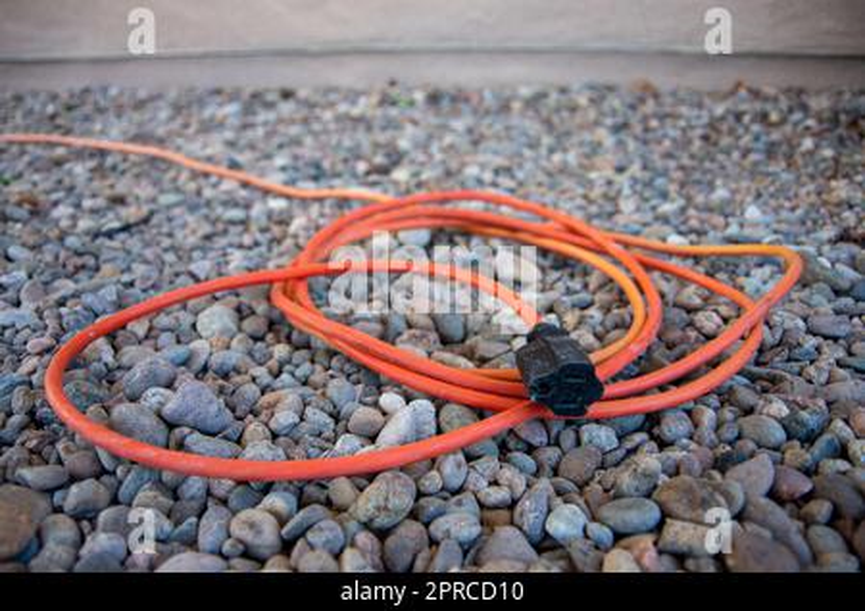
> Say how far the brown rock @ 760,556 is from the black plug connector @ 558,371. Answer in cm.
11 centimeters or so.
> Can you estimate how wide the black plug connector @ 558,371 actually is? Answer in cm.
Roughly 3 centimeters.
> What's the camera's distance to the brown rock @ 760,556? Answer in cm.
Depth: 36 centimeters.
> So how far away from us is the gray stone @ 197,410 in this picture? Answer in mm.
About 437 millimeters.
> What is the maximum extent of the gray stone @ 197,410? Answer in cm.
Around 3 centimeters long.
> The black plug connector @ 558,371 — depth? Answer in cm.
I'd say 41 centimeters.
